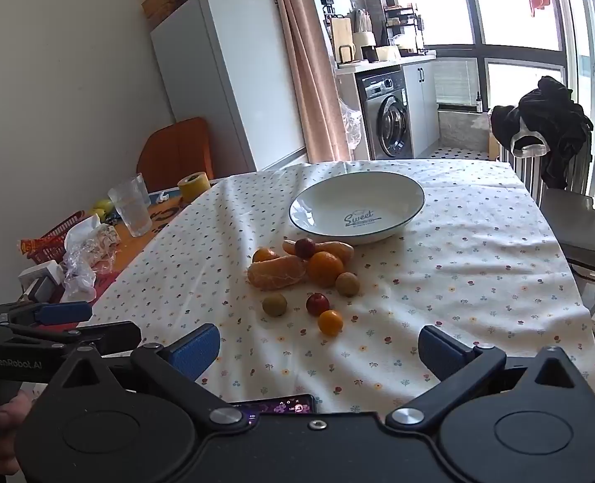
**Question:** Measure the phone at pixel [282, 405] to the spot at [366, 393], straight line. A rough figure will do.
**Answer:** It comes to 74 mm.

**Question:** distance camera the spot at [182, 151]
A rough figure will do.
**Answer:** That's 1307 mm.

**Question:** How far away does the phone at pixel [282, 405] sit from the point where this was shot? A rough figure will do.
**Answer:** 239 mm.

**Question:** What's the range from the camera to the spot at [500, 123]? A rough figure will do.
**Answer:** It's 1020 mm away.

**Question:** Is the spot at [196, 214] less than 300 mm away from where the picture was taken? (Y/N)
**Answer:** N

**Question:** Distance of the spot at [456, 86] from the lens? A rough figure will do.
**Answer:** 2388 mm from the camera.

